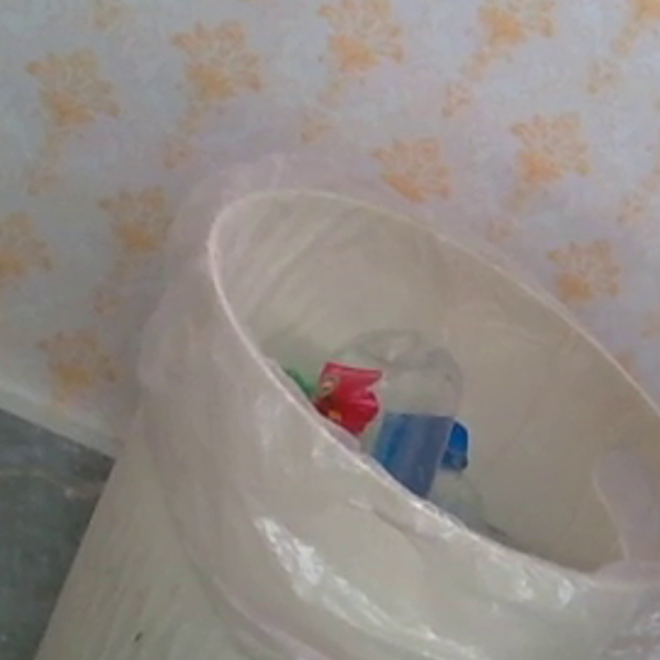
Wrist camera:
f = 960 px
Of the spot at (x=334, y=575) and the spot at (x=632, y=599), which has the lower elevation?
spot at (x=334, y=575)
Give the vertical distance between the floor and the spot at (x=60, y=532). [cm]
0.0
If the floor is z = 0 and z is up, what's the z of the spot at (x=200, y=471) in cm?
24.9
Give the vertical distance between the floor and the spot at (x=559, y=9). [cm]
42.2
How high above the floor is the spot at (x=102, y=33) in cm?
26.5
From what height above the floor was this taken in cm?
46.4
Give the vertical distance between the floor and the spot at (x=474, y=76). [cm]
36.1
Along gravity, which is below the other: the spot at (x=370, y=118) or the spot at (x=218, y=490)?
spot at (x=218, y=490)
